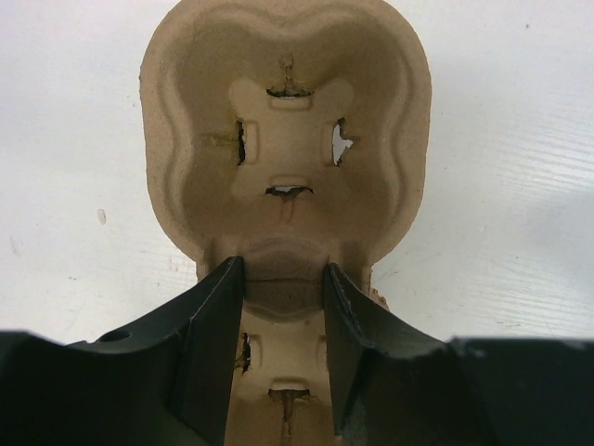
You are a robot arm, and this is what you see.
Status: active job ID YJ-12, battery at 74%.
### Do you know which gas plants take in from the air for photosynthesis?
Plants take in carbon dioxide for photosynthesis.

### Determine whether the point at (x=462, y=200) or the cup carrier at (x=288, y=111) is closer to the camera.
The cup carrier at (x=288, y=111) is in front.

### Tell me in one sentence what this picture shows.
A brown moulded cup carrier lies on a pale surface, with my two dark gripper fingers at its middle.

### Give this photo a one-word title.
Carrier

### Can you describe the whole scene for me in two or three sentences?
I'm looking down at a brown moulded carrier with rounded, wavy-edged hollows and slots cut in the bottom. It rests on a whitish surface with a faint grain. My two black gripper fingers reach in from the bottom of the view, on either side of the carrier's narrow middle.

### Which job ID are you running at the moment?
I'm running job YJ-12.

